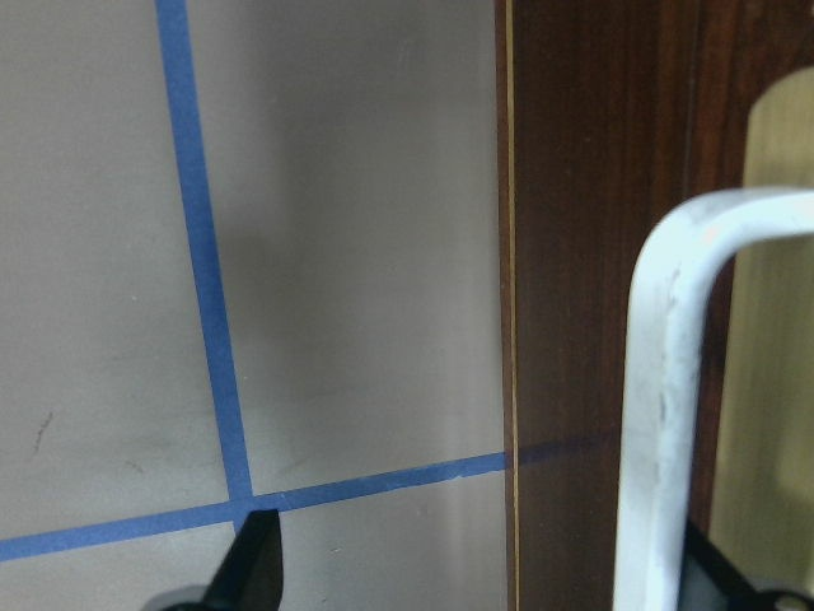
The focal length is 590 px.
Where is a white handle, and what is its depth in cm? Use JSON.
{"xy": [684, 251], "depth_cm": 10.2}
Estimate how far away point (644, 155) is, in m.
0.157
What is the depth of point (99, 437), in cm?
23.8
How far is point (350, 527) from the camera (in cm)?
27.8
